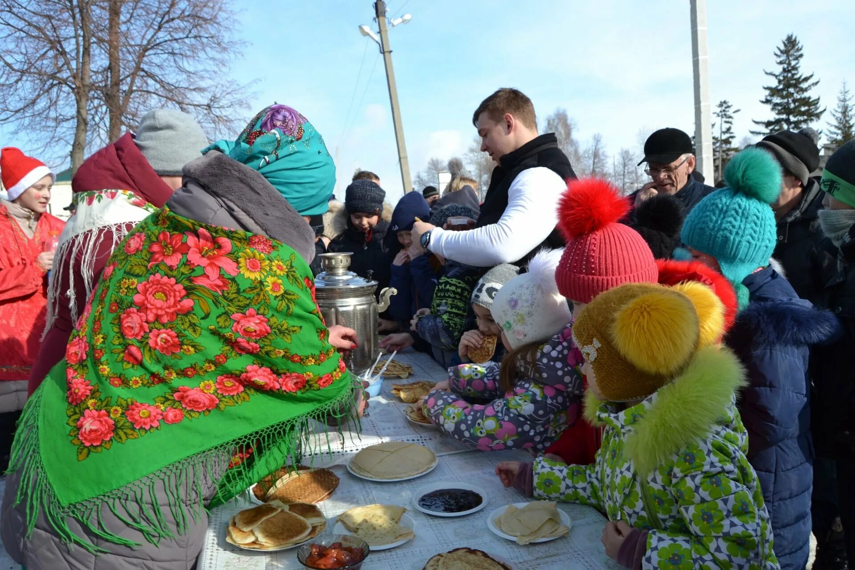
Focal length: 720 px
Query: Report the point-to-point distance between the spot at column 733, row 231 and the mustard fur pompom hat at column 645, row 336. Give it in feet.
Result: Somewhere around 2.0 ft.
Query: Does the pink knit hat with white pompom at column 532, row 303 lie beyond 10 ft of the camera?
Result: No.
Query: Depth reading at the red pompom knit hat at column 598, row 242 in feet?
Result: The depth is 5.3 ft.
Query: Estimate depth: the spot at column 266, row 136. Give it in feet.
Result: Approximately 5.0 ft.
Query: Estimate depth: the mustard fur pompom hat at column 645, row 336. Give it in feet.
Result: I'd estimate 4.0 ft.
Query: is the spot at column 733, row 231 behind the spot at column 457, row 323 depth-wise
Result: No.
Query: Quick one: depth of the spot at column 539, row 278 in feet?
Result: Around 5.9 ft.
Query: how far is it the teal pompom knit hat at column 738, row 219 to the pink knit hat with white pompom at column 532, row 303
Give it in feet.
Result: Close to 1.7 ft.
